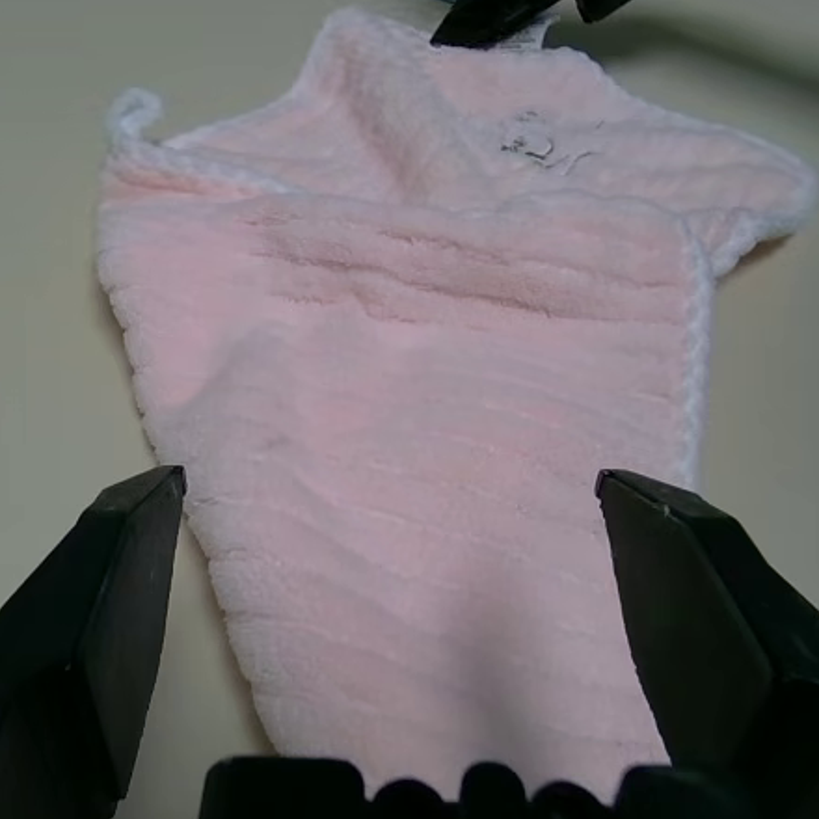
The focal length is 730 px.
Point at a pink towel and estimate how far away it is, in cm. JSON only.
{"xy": [410, 289], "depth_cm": 24.1}
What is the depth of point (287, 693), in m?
0.163
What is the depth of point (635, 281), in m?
0.229
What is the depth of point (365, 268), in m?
0.242
